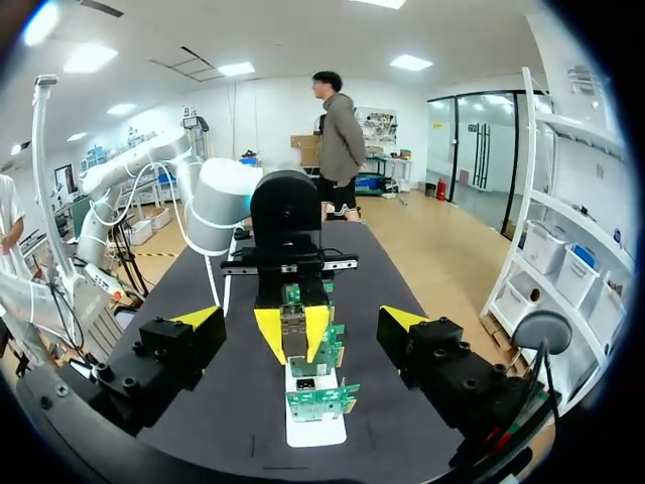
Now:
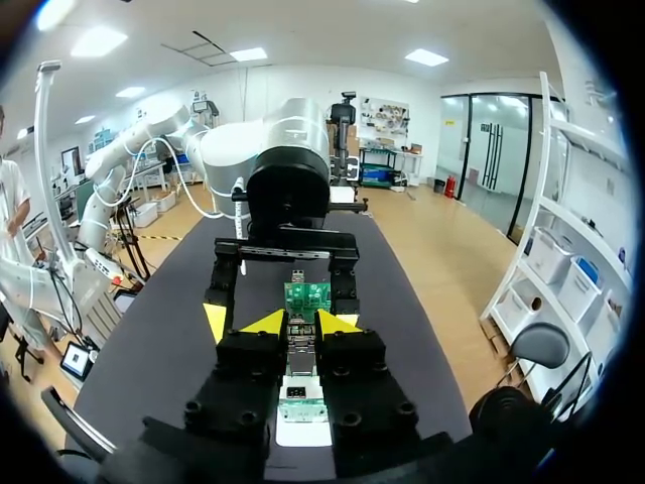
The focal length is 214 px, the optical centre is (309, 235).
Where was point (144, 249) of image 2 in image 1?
[141, 266]
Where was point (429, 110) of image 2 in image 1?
[417, 115]
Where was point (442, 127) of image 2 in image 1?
[430, 131]
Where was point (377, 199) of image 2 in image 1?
[369, 206]
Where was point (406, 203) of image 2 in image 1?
[399, 208]
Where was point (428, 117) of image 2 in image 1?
[416, 122]
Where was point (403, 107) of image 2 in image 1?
[390, 114]
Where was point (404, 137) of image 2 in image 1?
[393, 144]
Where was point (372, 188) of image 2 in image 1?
[364, 196]
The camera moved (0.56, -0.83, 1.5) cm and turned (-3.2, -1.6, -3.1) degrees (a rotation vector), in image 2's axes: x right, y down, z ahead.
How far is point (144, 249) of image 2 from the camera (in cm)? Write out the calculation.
Same point in image 1: (141, 266)
Lens distortion: too large to triangulate
Estimated depth ≈ 189.6 cm
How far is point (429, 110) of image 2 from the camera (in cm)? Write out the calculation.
Same point in image 1: (417, 115)
Lens distortion: too large to triangulate
Estimated depth ≈ 349.8 cm
